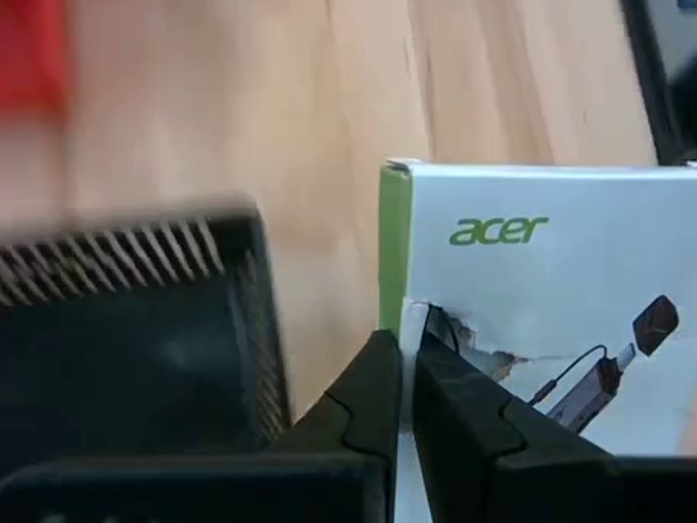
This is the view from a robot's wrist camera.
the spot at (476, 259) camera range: 9.4 cm
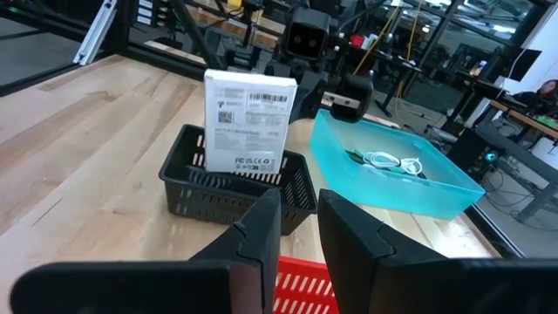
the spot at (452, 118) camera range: 379.0 cm
